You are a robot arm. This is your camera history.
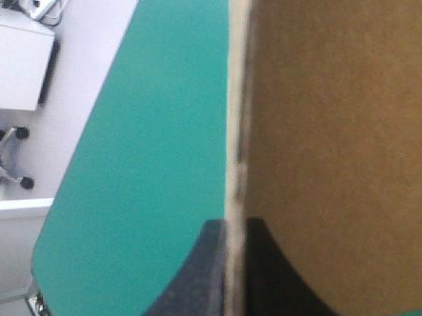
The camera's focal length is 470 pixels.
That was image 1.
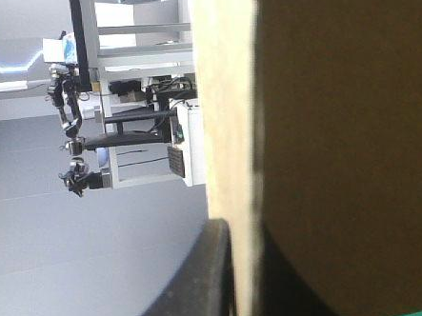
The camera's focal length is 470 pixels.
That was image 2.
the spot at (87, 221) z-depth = 306.8 centimeters
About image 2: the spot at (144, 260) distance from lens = 279.0 centimeters
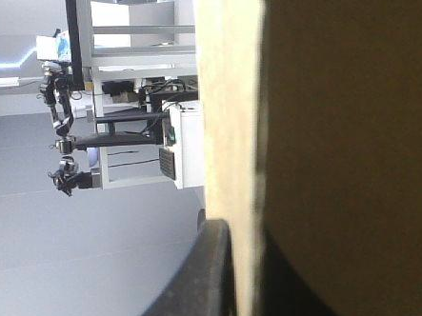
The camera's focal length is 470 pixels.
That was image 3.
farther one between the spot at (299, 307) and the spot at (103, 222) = the spot at (103, 222)
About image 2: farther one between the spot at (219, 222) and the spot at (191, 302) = the spot at (219, 222)
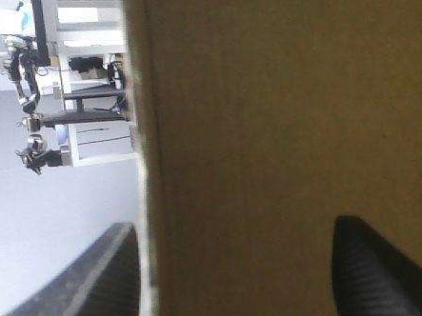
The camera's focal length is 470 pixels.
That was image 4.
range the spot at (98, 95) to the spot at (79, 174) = 79.6 centimeters
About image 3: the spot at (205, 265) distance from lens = 9.3 centimeters
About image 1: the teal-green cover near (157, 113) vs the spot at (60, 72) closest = the teal-green cover near (157, 113)
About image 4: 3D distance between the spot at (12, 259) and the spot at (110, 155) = 77.0 centimeters
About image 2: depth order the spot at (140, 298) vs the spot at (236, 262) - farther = the spot at (140, 298)
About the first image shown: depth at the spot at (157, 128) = 48.0 centimeters
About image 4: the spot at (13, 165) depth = 321.1 centimeters
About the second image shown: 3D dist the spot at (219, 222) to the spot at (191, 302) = 3.5 centimeters
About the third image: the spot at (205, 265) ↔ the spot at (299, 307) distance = 2.2 centimeters
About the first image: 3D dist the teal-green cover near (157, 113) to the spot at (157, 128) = 1.5 centimeters
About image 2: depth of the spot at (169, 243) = 291.9 centimeters
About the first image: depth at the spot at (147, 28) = 49.9 centimeters
